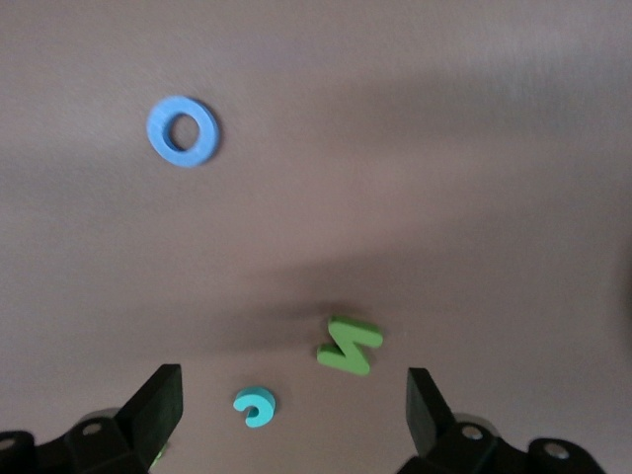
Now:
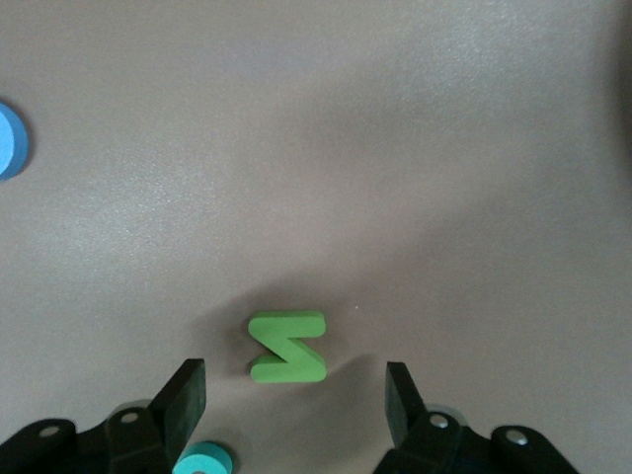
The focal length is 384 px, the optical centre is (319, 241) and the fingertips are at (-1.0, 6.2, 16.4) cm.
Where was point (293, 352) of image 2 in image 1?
[353, 351]
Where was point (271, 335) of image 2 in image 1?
[341, 336]
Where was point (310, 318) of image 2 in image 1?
[373, 333]
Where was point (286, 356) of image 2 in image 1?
[346, 353]
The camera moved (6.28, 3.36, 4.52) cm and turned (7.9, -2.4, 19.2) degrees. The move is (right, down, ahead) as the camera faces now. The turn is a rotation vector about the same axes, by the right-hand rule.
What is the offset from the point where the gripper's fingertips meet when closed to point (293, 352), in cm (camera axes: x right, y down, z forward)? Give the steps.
Match in image 1: (353, 351)
Lens distortion: small
Without the rotation = (353, 351) rotated by (-7.9, 2.4, -19.2) degrees = (416, 390)
Shift in x = 416 - 293 = 123 px
Pixels from centre = 416 - 319 = 97 px
Depth = (focal length * move right - pixels from centre * move ahead) / shift = (384 * 6.28 - 97 * 4.52) / 123 = (2411.52 - 438.44) / 123 = 1973.08 / 123 = 16.0 cm
Right of the camera = (x - centre x) * depth / focal length = (293 - 319) * 16.0 / 384 = -1.1 cm
Down from the camera = (y - centre y) * depth / focal length = (352 - 241) * 16.0 / 384 = 4.6 cm
Offset = (right, down, depth) - fingertips = (-1.1, 4.6, 16.0) - (-1.0, 6.2, 16.4) = (-0.1, -1.6, -0.4) cm
Is that point where the fingertips would close? maybe
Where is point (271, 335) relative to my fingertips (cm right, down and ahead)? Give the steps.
Match in image 1: (341, 336)
Lens distortion: small
Without the rotation = (341, 336) rotated by (-7.9, 2.4, -19.2) degrees = (399, 378)
Shift in x = 399 - 271 = 128 px
Pixels from centre = 399 - 319 = 80 px
Depth = (focal length * move right - pixels from centre * move ahead) / shift = (384 * 6.28 - 80 * 4.52) / 128 = (2411.52 - 361.6) / 128 = 2049.92 / 128 = 16.0 cm
Right of the camera = (x - centre x) * depth / focal length = (271 - 319) * 16.0 / 384 = -2.0 cm
Down from the camera = (y - centre y) * depth / focal length = (335 - 241) * 16.0 / 384 = 3.9 cm
Offset = (right, down, depth) - fingertips = (-2.0, 3.9, 16.0) - (-1.0, 6.2, 16.4) = (-1.0, -2.3, -0.4) cm
Is that point where the fingertips would close? no
